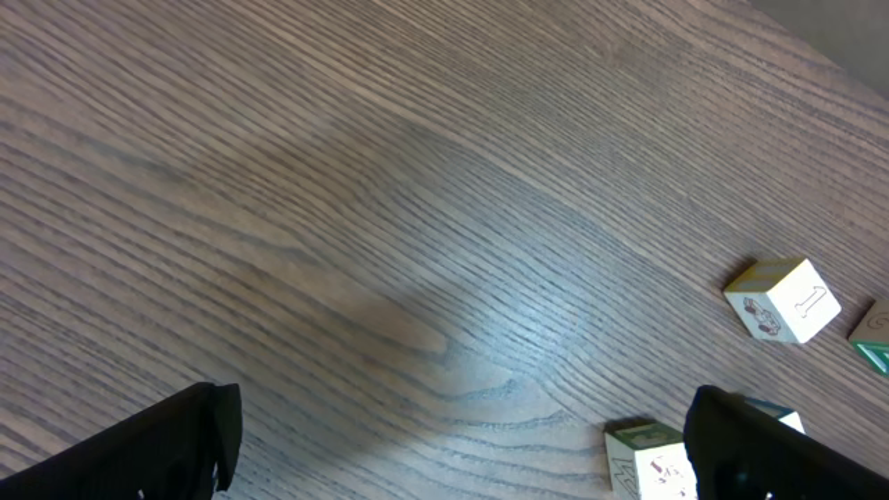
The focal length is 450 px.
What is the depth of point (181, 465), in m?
0.082
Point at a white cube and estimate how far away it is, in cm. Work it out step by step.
Location: (779, 296)
Edge pixels: (757, 264), (809, 339)
Span in the image = sqrt((809 - 757)^2 + (339 - 264)^2) = 91 px
Actual span: about 4.3 cm
Depth = focal length * actual span / span in the image = 450 * 4.3 / 91 = 21.3 cm
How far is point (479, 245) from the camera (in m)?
0.228
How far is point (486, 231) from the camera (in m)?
0.229
